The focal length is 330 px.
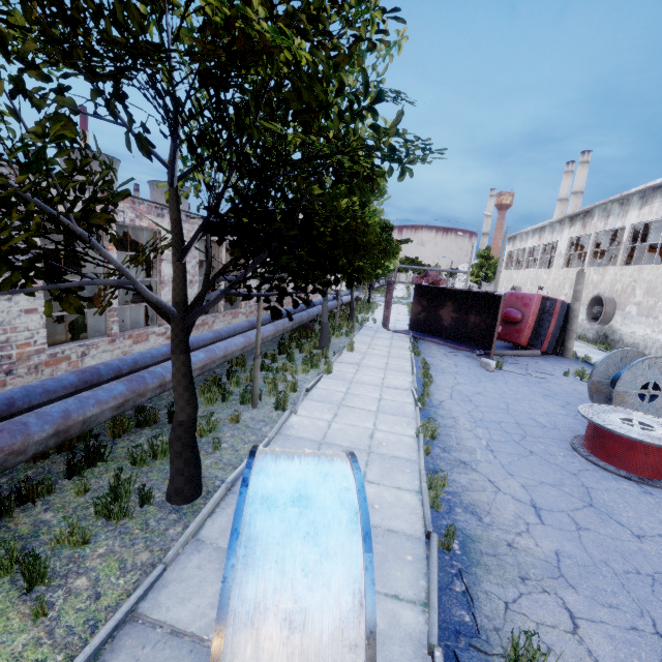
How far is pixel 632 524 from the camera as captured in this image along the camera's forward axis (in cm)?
535

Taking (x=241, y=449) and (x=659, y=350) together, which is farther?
(x=659, y=350)

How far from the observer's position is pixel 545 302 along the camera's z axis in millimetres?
18406

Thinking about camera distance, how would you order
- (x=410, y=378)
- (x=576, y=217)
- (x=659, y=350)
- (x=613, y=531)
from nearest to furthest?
(x=613, y=531)
(x=410, y=378)
(x=659, y=350)
(x=576, y=217)

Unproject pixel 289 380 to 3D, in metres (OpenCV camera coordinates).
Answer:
(-1.32, 1.55, 10.46)

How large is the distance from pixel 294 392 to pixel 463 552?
5854 mm

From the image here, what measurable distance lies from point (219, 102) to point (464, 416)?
8755 mm

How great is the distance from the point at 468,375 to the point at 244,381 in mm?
8378

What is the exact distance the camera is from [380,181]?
4594 millimetres

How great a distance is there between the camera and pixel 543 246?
113 ft

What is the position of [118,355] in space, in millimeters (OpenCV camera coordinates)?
(-6151, 703, 9578)

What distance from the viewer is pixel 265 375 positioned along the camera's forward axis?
1062 centimetres

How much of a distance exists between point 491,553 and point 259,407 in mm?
5655

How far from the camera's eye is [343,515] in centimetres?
224

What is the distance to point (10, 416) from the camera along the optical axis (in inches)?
193

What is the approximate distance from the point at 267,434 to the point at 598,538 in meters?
5.83

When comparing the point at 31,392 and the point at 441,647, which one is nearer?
the point at 441,647

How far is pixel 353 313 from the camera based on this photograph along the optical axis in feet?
69.9

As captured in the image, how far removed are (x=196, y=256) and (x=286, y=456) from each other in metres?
11.5

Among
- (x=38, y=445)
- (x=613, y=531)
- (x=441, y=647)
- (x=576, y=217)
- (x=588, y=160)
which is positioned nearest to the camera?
(x=441, y=647)

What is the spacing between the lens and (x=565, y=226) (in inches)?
1173

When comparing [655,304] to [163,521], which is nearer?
[163,521]

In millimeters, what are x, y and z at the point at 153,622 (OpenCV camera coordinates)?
(-1766, 2899, 3295)
